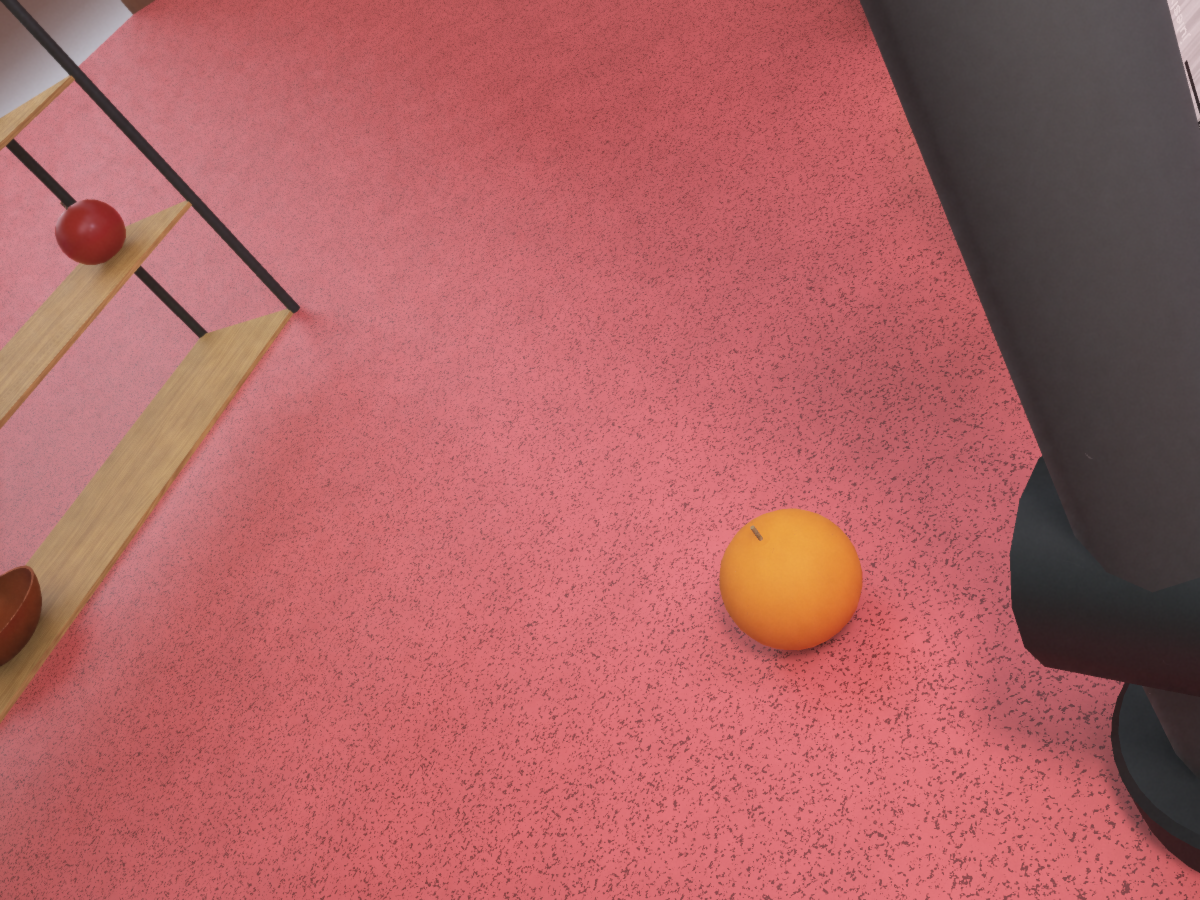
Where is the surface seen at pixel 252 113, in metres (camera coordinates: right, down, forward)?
(-0.717, -0.694, 2.396)

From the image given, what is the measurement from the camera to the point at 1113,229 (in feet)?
0.94

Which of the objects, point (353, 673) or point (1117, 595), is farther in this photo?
point (353, 673)

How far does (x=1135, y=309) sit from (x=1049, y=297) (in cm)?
2.1

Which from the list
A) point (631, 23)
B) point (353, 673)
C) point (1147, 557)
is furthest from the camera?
point (631, 23)

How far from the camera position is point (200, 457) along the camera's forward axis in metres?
1.30

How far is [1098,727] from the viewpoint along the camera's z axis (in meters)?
0.52

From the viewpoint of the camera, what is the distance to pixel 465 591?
2.800 feet

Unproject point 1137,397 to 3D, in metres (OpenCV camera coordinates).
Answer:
(0.146, -0.014, 0.316)

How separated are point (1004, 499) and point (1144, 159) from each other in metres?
0.38

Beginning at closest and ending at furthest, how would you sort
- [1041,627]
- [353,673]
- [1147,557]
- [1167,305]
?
[1167,305] → [1147,557] → [1041,627] → [353,673]

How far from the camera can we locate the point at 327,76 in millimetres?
2250

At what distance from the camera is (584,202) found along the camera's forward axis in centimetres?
120.4

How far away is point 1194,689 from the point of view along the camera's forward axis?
1.239 ft

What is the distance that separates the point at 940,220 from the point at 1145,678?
0.52 metres

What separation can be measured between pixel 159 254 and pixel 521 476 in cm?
135.9

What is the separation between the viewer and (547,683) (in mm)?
738

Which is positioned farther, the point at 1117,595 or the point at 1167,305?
the point at 1117,595

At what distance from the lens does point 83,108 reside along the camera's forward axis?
3937mm

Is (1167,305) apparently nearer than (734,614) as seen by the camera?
Yes

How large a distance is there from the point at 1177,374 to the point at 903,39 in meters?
0.12

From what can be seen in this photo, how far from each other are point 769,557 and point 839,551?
37mm

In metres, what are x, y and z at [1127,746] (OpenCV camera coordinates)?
(0.214, 0.120, 0.471)
